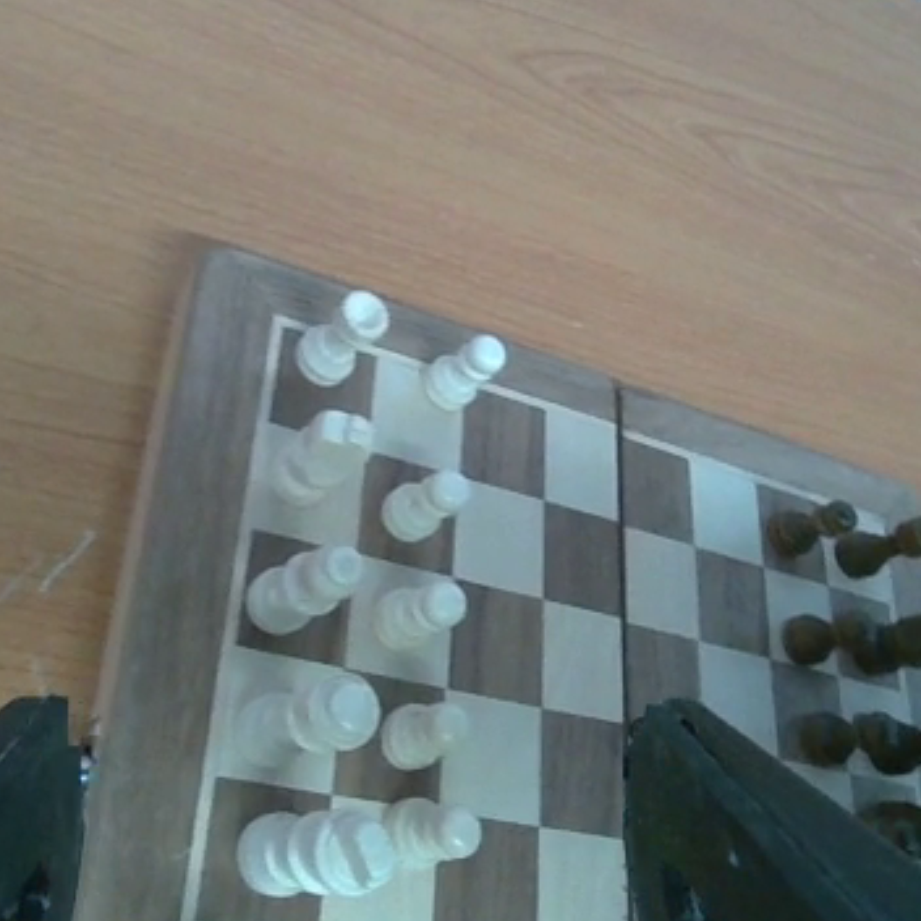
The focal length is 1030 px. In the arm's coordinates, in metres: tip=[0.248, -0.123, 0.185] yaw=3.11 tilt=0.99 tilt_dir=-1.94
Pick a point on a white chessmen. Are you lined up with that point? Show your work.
White chessmen: at (330, 349)
Spot straight below the gripper: (18, 851)
Offset right in the image ~ 0.058 m
Offset up in the image ~ 0.126 m
Image right, in the arm's axes = (cos(yaw), sin(yaw)) = (cos(3.11), sin(3.11)) = (-1.000, 0.032)
Image up, in the arm's axes = (-sin(yaw), cos(yaw)) = (-0.032, -1.000)
Move = offset right * image right + offset up * image up = 0.058 * (-1.000, 0.032) + 0.126 * (-0.032, -1.000) = (-0.062, -0.124) m
New position = tip + move = (0.248, -0.123) + (-0.062, -0.124) = (0.186, -0.247) m
Length of the move = sqrt((-0.062)**2 + (-0.124)**2) = 0.139 m
Lined up (within 0.02 m)? 0.139 >= 0.02, so no
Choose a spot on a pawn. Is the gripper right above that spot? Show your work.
Pawn: at (451, 378)
Spot straight below the gripper: (18, 851)
Offset right in the image ~ 0.097 m
Offset up in the image ~ 0.127 m
Image right, in the arm's axes = (cos(yaw), sin(yaw)) = (cos(3.11), sin(3.11)) = (-1.000, 0.032)
Image up, in the arm's axes = (-sin(yaw), cos(yaw)) = (-0.032, -1.000)
Move = offset right * image right + offset up * image up = 0.097 * (-1.000, 0.032) + 0.127 * (-0.032, -1.000) = (-0.101, -0.124) m
New position = tip + move = (0.248, -0.123) + (-0.101, -0.124) = (0.147, -0.247) m
Length of the move = sqrt((-0.101)**2 + (-0.124)**2) = 0.160 m
Lined up (within 0.02 m)? 0.160 >= 0.02, so no
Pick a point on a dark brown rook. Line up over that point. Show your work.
Dark brown rook: at (859, 553)
Spot straight below the gripper: (18, 851)
Offset right in the image ~ 0.261 m
Offset up in the image ~ 0.099 m
Image right, in the arm's axes = (cos(yaw), sin(yaw)) = (cos(3.11), sin(3.11)) = (-1.000, 0.032)
Image up, in the arm's axes = (-sin(yaw), cos(yaw)) = (-0.032, -1.000)
Move = offset right * image right + offset up * image up = 0.261 * (-1.000, 0.032) + 0.099 * (-0.032, -1.000) = (-0.264, -0.091) m
New position = tip + move = (0.248, -0.123) + (-0.264, -0.091) = (-0.016, -0.214) m
Length of the move = sqrt((-0.264)**2 + (-0.091)**2) = 0.279 m
Lined up before the move (within 0.02 m)? 0.279 >= 0.02, so no
